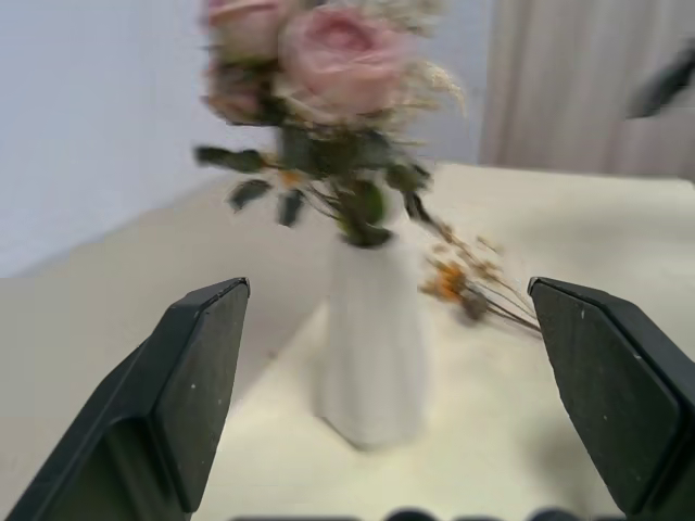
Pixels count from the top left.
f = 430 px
In terms of depth, which comes first from the camera: the surface at (392, 79) or the surface at (621, 327)?
surface at (621, 327)
In terms of depth, which comes first from the camera: the surface at (608, 341) or the surface at (428, 245)?
surface at (608, 341)
In terms of depth, which comes first from the camera: the surface at (11, 442) or the surface at (354, 65)?
surface at (354, 65)
I'd like the distance from the camera to the surface at (344, 269). Give it in mm.
242
How far from the surface at (621, 327) is the surface at (392, 79) in mm?
125
Give an estimate of the distance between the surface at (608, 341) and the surface at (344, 269). Give it in mm.
176
how far is the surface at (428, 245) from the surface at (11, 442) in real life
Give it in mm.
443
